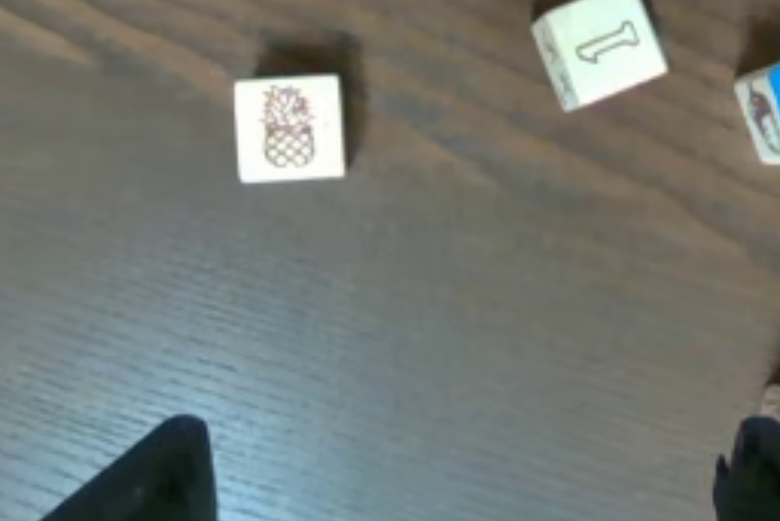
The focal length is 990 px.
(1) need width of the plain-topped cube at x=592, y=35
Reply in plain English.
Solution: About 3.4 cm, judging by the image.
